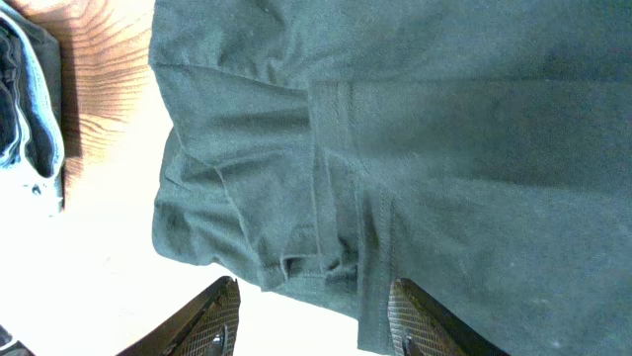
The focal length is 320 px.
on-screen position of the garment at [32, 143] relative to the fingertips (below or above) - above
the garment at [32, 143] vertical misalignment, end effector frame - down 3.8 centimetres
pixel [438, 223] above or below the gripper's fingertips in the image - above
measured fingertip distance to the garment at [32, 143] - 39.4 centimetres
